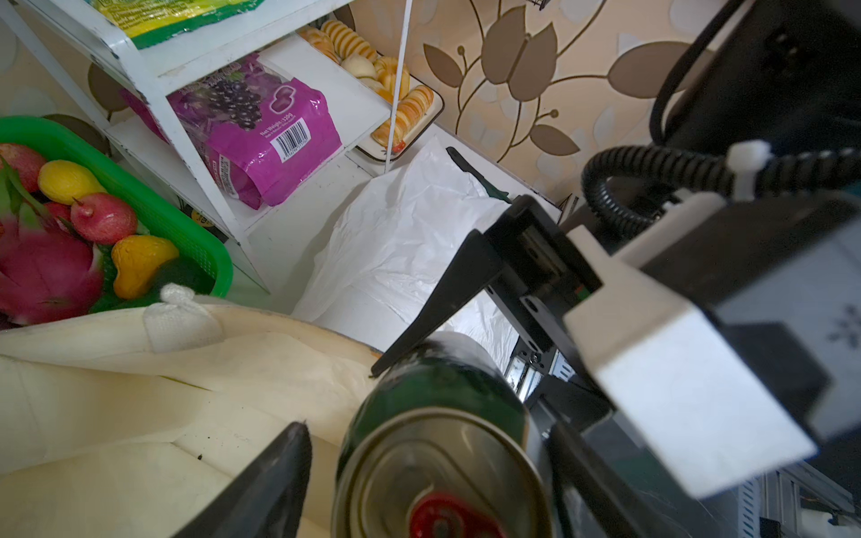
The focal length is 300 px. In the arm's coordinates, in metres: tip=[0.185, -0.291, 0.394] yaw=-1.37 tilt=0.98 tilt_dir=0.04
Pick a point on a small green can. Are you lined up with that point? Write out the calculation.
Small green can: pixel (437, 396)
Going straight down, the gripper lands at: (427, 442)
Error right in the image ≈ -0.002 m
Error up in the image ≈ 0.011 m
Image right, in the arm's axes = (cos(yaw), sin(yaw)) = (cos(-1.37), sin(-1.37)) = (0.199, -0.980)
Image up, in the arm's axes = (-sin(yaw), cos(yaw)) = (0.980, 0.199)
Move = error right × image right + error up × image up = -0.002 × (0.199, -0.980) + 0.011 × (0.980, 0.199) = (0.010, 0.004) m
Target = tip + move = (0.185, -0.291) + (0.010, 0.004) = (0.195, -0.287) m
Length of the move = √(0.010² + 0.004²) = 0.011 m
Lined up (within 0.02 m)? 0.011 < 0.02, so yes
